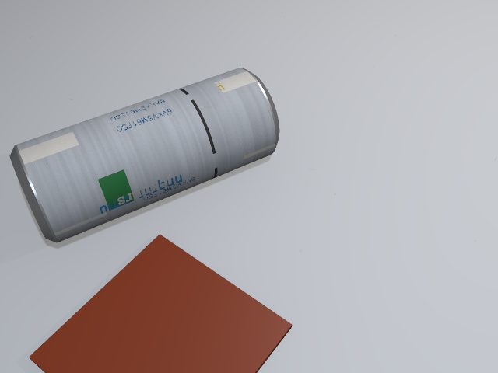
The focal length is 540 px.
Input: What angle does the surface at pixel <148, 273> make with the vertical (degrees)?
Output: Approx. 90°.
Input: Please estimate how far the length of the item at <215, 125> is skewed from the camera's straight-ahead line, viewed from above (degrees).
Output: Approx. 60°.
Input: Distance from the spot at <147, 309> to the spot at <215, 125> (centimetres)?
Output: Approx. 9.7 centimetres.
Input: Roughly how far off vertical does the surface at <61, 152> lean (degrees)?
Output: Approx. 79°.
